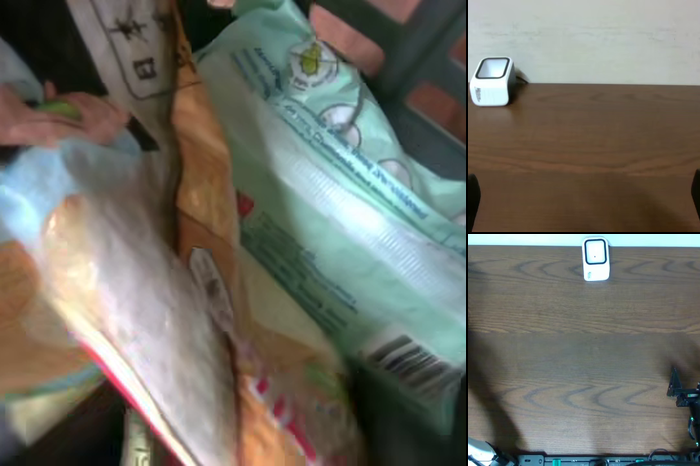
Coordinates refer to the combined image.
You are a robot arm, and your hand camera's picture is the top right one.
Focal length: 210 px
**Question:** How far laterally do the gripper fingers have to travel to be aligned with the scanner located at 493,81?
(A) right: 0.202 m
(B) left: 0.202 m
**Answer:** B

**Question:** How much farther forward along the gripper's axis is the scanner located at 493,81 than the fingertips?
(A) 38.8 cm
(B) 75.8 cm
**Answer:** A

